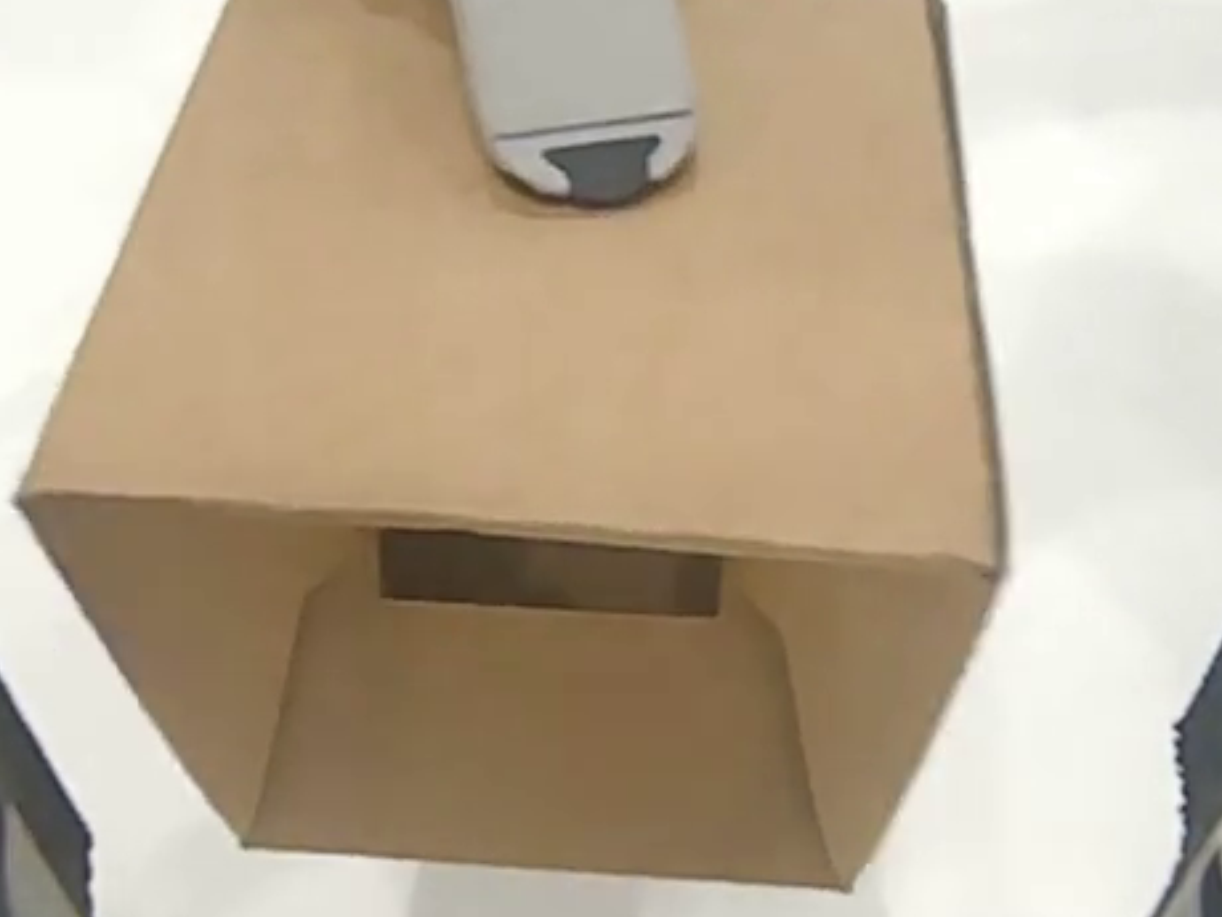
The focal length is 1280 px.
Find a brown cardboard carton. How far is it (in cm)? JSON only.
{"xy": [545, 365], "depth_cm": 10.8}
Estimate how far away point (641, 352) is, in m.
0.109
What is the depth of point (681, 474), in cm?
10.2
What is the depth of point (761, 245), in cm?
11.7
